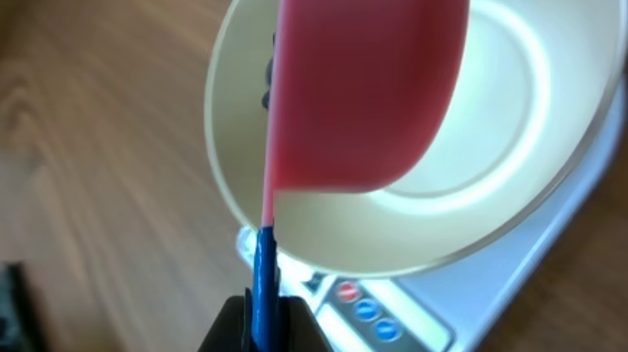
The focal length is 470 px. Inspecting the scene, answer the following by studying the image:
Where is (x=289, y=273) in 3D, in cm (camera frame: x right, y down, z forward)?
(-1.6, 5.9, 28.8)

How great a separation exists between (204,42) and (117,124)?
142mm

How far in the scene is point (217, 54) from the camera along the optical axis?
227mm

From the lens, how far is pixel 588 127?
13.2 centimetres

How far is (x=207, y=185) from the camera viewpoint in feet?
1.220

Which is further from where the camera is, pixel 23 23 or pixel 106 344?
pixel 23 23

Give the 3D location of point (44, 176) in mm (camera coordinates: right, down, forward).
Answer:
(-340, 2, 559)

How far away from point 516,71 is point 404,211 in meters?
0.077

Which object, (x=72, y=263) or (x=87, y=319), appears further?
(x=72, y=263)

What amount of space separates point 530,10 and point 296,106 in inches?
5.99

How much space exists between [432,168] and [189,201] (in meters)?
0.225

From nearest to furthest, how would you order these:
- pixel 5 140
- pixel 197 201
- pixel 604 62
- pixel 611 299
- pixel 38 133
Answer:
pixel 604 62 → pixel 611 299 → pixel 197 201 → pixel 38 133 → pixel 5 140

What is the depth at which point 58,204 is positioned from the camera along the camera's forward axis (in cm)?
52.2

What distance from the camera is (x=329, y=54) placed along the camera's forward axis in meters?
0.086

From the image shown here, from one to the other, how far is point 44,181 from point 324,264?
514mm

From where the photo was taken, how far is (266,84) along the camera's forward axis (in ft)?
0.798

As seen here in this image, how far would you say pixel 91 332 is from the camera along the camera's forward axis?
0.437m

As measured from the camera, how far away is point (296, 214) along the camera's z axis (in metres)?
0.216

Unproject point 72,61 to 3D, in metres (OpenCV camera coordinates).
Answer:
(-0.308, -0.146, 0.563)

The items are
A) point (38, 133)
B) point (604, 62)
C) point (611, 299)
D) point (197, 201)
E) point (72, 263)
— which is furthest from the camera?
point (38, 133)

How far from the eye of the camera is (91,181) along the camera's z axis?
1.590 ft

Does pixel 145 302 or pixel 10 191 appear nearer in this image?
pixel 145 302

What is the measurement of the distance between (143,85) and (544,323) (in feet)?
1.283
